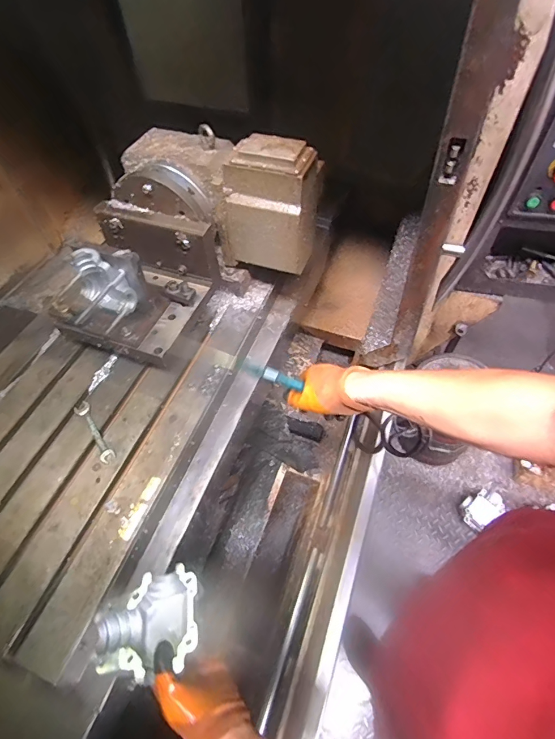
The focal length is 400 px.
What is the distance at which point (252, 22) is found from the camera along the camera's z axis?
5.219 feet

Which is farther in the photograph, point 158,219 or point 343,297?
point 343,297

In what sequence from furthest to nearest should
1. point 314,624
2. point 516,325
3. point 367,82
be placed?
point 516,325, point 367,82, point 314,624

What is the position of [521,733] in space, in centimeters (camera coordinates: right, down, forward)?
(16.9, 25.2, 27.6)

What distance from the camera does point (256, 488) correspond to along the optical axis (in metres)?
1.386

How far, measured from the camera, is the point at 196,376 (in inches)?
39.85

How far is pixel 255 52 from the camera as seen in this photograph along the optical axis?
5.439 feet

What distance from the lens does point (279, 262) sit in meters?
1.052

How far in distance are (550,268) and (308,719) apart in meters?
1.173

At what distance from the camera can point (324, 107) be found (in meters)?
1.695

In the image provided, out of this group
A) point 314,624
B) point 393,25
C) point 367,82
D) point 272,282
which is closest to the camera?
point 314,624

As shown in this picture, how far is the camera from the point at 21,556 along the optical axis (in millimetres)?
791

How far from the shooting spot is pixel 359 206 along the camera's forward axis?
193.1 cm

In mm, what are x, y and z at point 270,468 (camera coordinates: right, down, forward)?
(-25, 350, 1414)

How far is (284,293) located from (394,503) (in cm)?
91.6

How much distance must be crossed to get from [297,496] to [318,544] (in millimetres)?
701

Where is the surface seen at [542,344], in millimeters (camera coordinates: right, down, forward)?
(1566, -145, 2353)

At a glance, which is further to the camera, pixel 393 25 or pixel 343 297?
pixel 343 297

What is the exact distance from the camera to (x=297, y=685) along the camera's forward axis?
0.740 meters

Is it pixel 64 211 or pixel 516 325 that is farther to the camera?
pixel 516 325

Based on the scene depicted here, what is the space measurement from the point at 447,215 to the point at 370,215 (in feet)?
4.240

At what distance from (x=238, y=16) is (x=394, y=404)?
203.6 cm

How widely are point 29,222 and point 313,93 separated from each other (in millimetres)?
1473
